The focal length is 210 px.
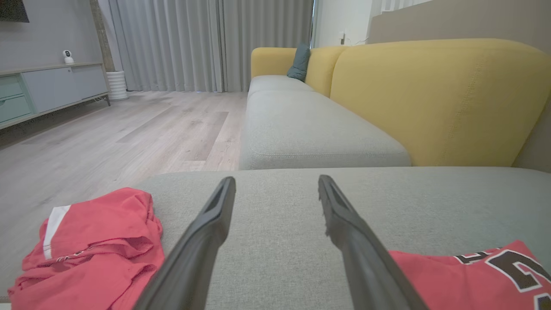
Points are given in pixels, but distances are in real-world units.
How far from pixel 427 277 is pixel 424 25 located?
1.369 meters

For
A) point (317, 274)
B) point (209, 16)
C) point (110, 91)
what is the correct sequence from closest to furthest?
point (317, 274) → point (110, 91) → point (209, 16)

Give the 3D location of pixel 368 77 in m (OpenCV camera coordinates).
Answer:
(0.467, -0.439, 1.048)

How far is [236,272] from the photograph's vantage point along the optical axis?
0.243 m

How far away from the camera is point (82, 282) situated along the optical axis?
205 mm

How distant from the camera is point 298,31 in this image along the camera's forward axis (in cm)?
331.7

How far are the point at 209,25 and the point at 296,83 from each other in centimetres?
216.5

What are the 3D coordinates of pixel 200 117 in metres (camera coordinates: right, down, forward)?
(-0.771, -0.480, 2.156)

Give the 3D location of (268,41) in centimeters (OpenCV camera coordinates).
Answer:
(-10.7, -197.0, 335.1)

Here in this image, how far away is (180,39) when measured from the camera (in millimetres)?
3209

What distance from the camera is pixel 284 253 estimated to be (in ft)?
0.867

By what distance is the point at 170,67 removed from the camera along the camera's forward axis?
337.6 centimetres

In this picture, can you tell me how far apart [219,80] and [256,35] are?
92.4 cm

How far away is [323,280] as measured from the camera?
0.234 metres

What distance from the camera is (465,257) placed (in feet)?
0.782

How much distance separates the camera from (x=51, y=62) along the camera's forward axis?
2071 millimetres

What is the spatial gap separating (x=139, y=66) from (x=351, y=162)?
3.949 metres

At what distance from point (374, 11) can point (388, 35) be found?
0.340 m

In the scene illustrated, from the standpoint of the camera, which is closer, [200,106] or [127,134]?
[127,134]

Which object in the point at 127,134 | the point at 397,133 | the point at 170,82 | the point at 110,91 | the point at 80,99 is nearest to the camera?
the point at 397,133

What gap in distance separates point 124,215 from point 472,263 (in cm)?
42.9
